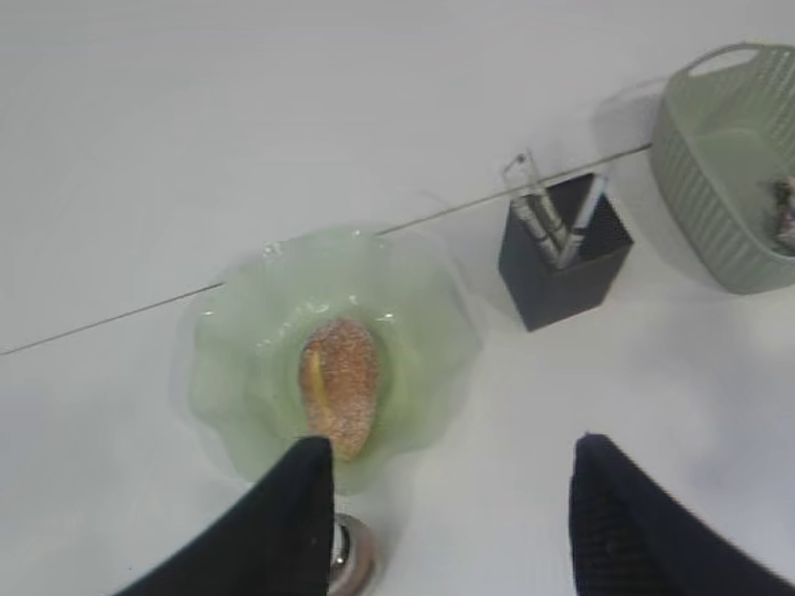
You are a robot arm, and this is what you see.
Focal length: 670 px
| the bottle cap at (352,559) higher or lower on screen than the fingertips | lower |
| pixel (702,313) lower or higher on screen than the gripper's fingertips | higher |
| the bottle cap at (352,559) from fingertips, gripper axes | 0.054m to the left, 0.205m down and 0.212m forward |
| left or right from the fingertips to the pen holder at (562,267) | right |
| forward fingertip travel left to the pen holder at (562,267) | 0.423m |
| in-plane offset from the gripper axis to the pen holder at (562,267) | 0.095m to the right and 0.095m down |
